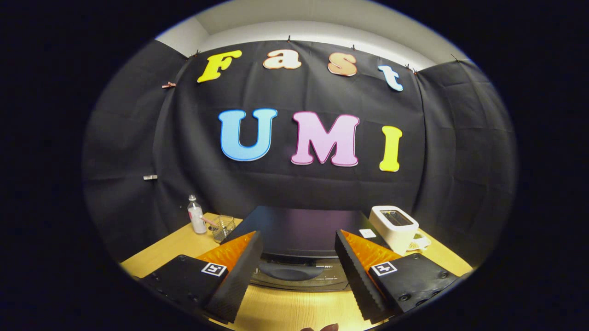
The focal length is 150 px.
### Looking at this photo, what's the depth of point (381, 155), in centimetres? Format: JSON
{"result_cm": 79.2}

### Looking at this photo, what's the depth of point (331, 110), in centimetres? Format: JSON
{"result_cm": 74.9}

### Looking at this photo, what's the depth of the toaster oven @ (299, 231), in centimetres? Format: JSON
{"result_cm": 27.4}

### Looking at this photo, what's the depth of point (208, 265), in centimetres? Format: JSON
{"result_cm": 6.2}

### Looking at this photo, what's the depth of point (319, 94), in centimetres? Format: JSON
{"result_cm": 73.2}

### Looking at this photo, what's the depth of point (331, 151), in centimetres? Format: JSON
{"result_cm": 77.4}

